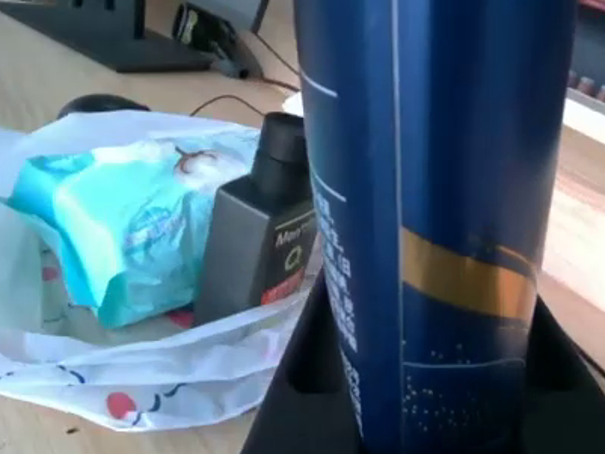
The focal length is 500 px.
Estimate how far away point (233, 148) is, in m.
0.347
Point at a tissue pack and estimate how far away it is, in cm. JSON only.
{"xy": [115, 202], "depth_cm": 26.2}
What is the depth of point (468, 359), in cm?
6.2
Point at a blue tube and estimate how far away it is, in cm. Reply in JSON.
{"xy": [436, 65], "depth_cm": 4.6}
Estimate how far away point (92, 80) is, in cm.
60.5
